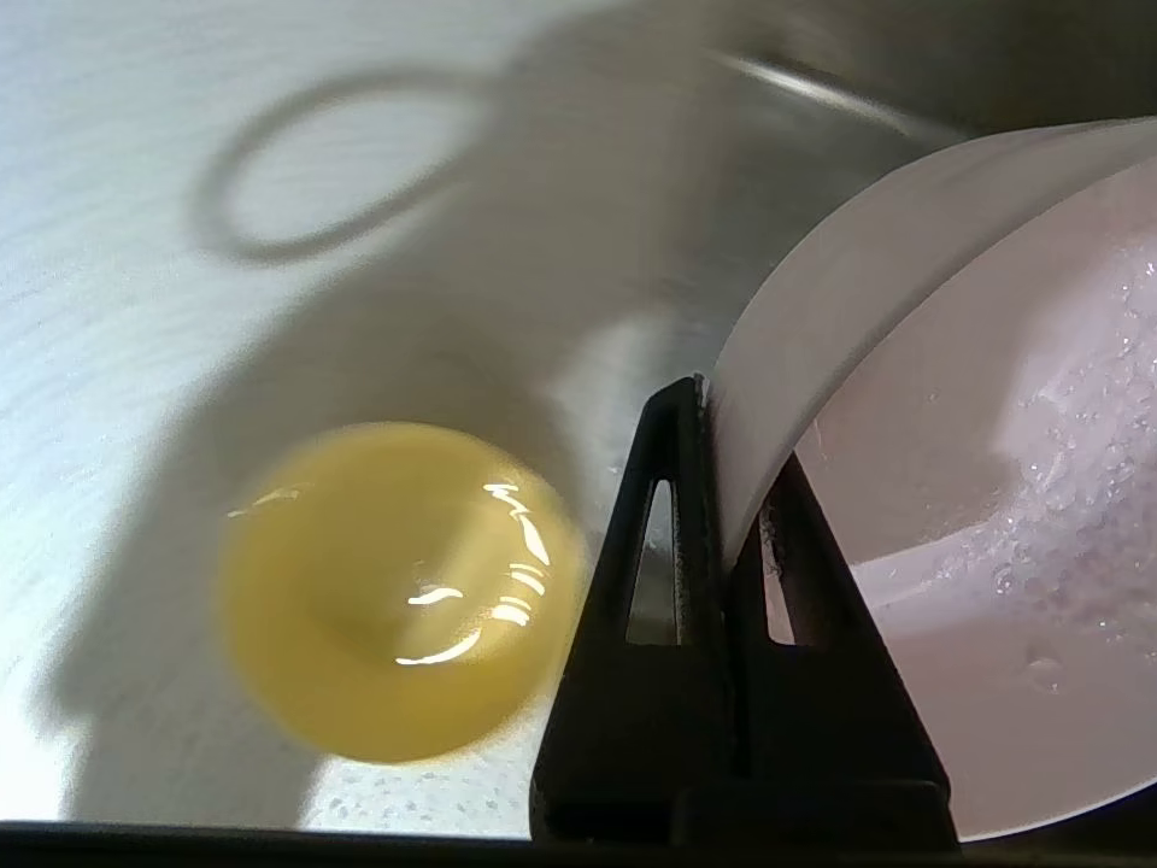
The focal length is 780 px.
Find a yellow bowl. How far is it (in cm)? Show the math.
Location: (393, 592)
Endpoints: (272, 717), (523, 466)
Apparent size = sqrt((523 - 272)**2 + (717 - 466)**2) = 355 px
Actual size ~ 12.8 cm
Distance = focal length * actual size / apparent size = 780 * 12.8 / 355 = 28.1 cm
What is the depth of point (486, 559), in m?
0.310
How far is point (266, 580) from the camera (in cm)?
29.3
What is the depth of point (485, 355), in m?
0.306
